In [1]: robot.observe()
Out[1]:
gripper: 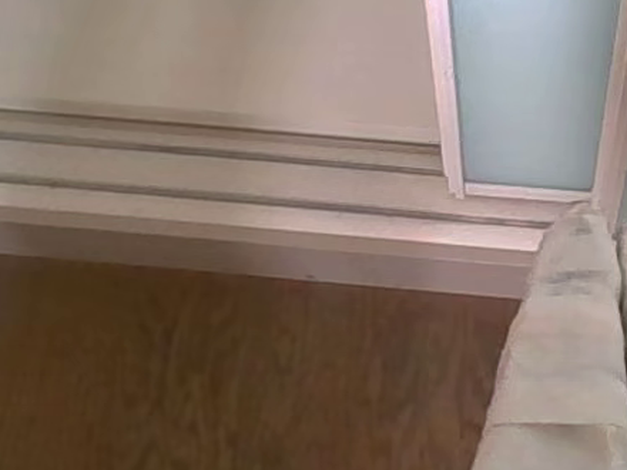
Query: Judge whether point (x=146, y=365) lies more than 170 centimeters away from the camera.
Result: Nope
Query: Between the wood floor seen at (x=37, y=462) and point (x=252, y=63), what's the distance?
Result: 37.7 centimeters
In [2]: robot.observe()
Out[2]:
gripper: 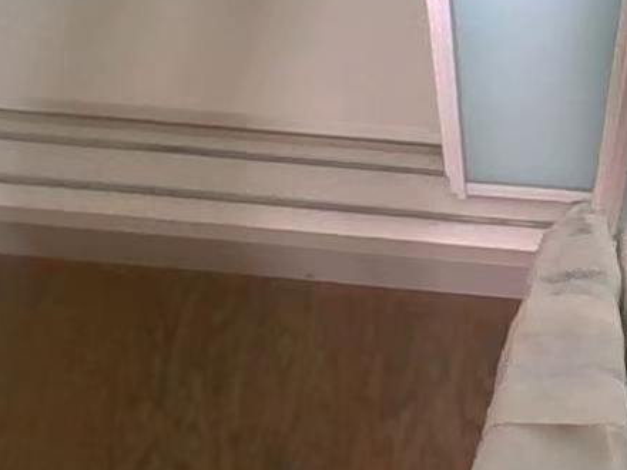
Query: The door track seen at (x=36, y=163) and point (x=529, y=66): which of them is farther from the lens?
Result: The door track seen at (x=36, y=163)
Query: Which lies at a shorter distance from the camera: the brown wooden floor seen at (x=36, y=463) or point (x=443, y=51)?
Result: Point (x=443, y=51)
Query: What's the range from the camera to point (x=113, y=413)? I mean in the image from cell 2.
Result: 80.0 centimeters
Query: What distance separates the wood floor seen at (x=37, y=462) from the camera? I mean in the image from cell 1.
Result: 79.0 centimeters
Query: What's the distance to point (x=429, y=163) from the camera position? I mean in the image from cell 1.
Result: 78.2 centimeters
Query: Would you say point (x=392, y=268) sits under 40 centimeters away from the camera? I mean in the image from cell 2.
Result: Nope
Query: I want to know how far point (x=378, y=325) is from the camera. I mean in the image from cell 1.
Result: 79.7 centimeters
